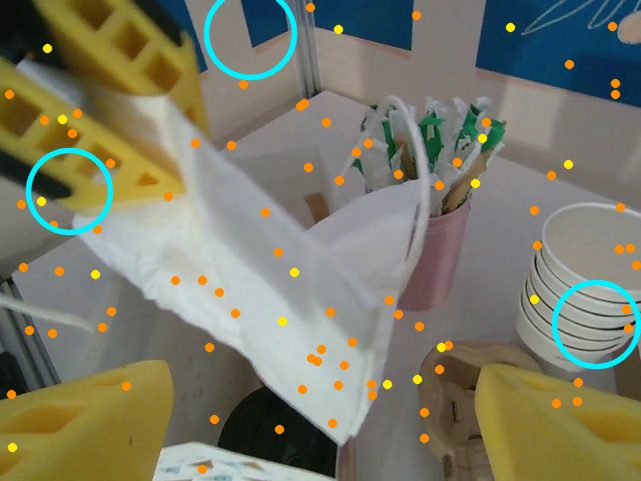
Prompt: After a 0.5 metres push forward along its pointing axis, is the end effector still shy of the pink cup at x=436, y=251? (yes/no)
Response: No

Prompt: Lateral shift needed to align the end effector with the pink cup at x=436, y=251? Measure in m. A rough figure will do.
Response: 0.12 metres to the right

